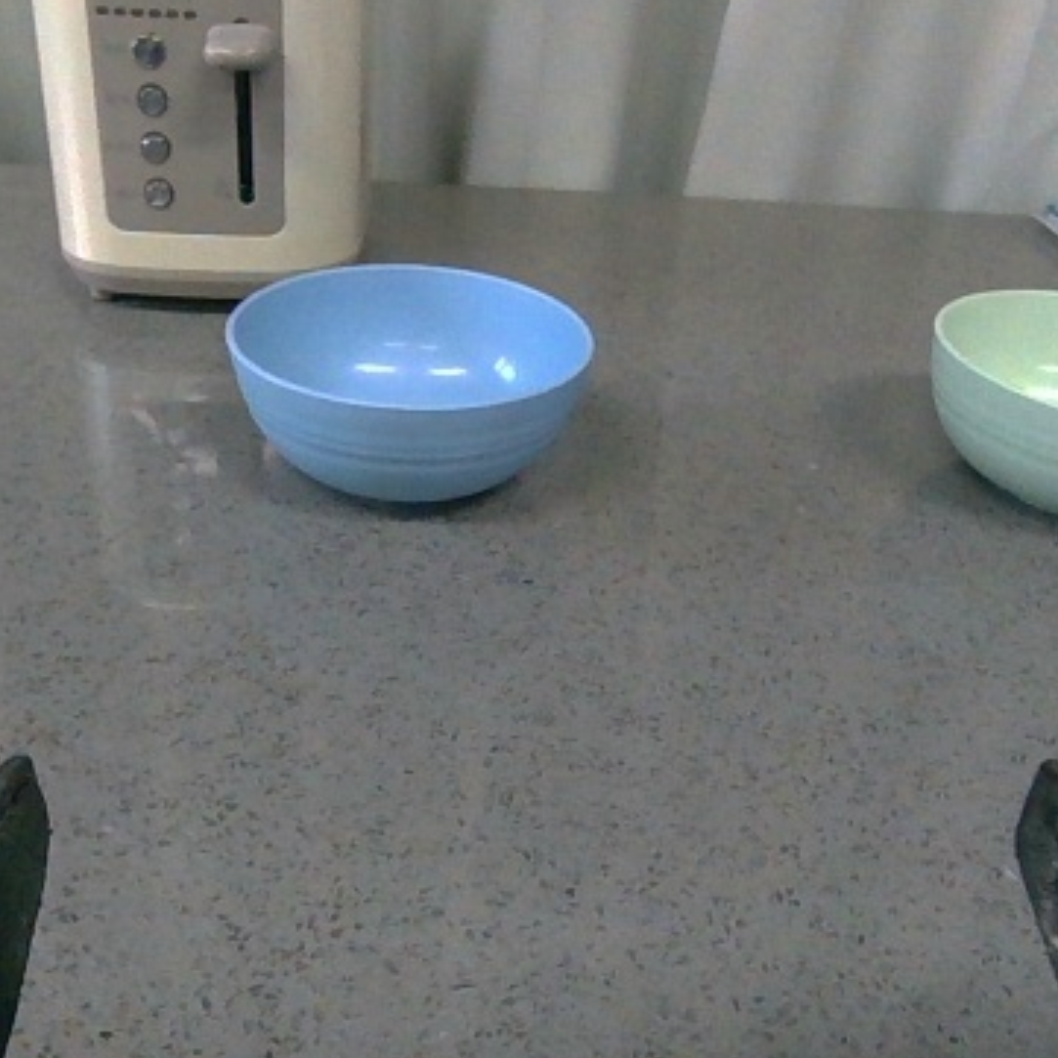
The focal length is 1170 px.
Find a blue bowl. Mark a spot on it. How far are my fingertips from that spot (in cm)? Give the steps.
Where the fingertips would meet: at (515, 803), depth ≈ 10.2 cm
Blue bowl: at (397, 379), depth ≈ 48.9 cm
Ahead = object depth - fingertip depth = 48.9 - 10.2 = 38.7 cm
Right of the fingertips ≈ -1.5 cm
Down from the fingertips ≈ -9.6 cm
Distance = √(ahead² + right² + down²) = √(38.7² + (-1.5)² + (-9.6)²) = 39.9 cm
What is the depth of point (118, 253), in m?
0.555
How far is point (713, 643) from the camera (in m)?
0.365
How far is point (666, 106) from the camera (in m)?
0.792
